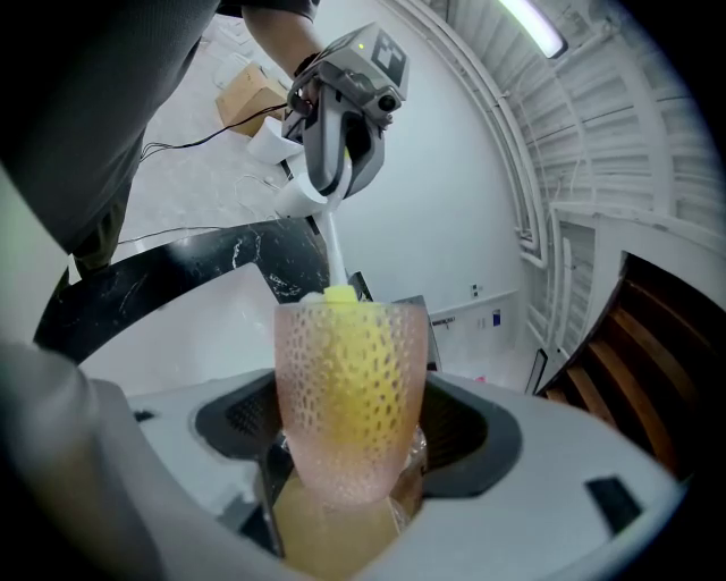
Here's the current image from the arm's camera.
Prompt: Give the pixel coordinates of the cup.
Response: column 351, row 396

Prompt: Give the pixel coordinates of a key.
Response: I can't see the key here.

